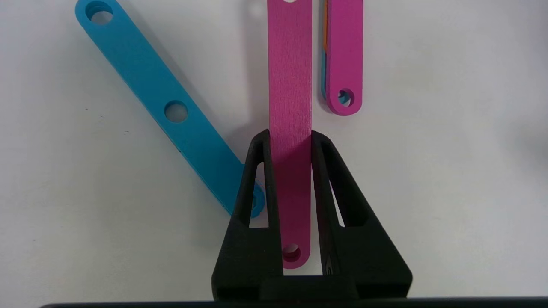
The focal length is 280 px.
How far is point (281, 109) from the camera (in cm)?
11.3
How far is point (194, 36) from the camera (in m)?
0.133
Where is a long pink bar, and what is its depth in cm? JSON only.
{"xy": [290, 64], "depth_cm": 11.0}
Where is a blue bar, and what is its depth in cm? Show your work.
Pixel: (163, 107)
Edges: (148, 111), (181, 86)
Apparent size = sqrt((181 - 148)^2 + (111 - 86)^2) = 41 px
Physical size ≈ 1.8 cm
Distance from the camera = focal length * physical size / apparent size = 280 * 1.8 / 41 = 12.3 cm
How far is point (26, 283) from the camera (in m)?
0.106
